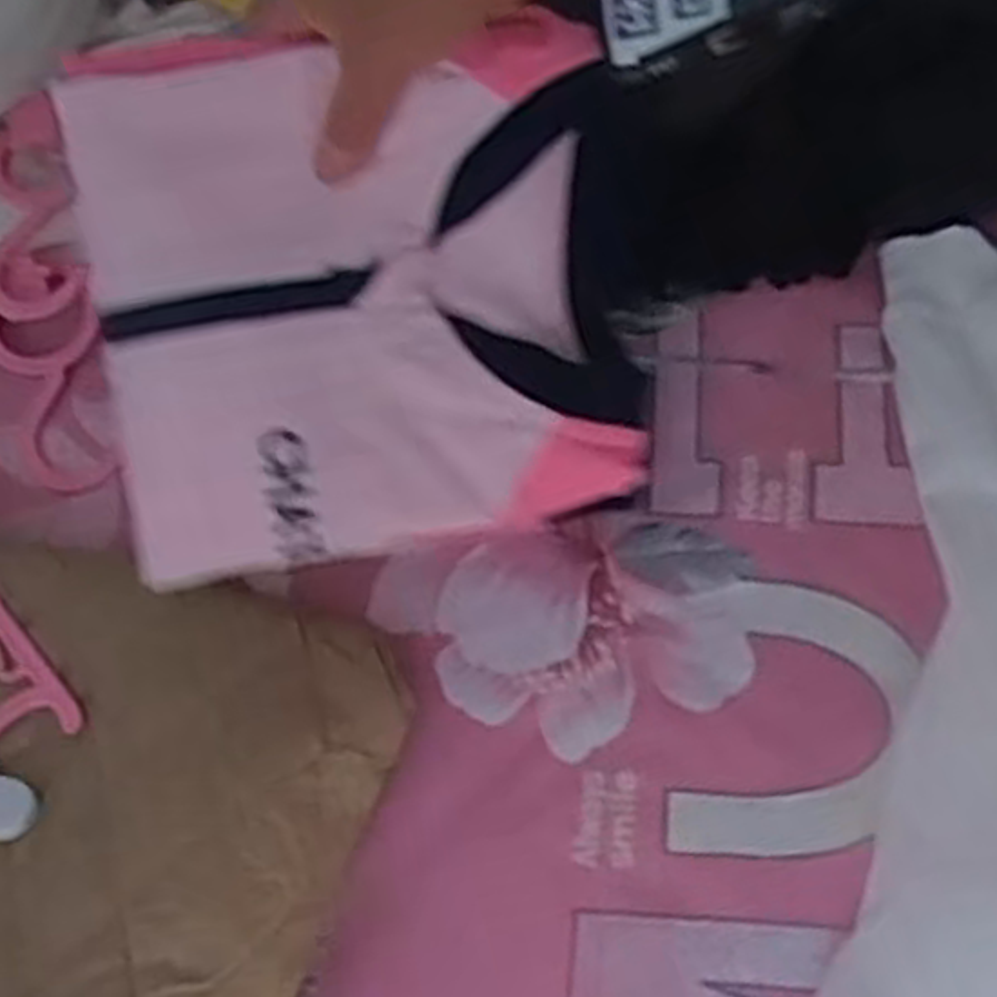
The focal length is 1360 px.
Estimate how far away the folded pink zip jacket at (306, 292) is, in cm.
46.9
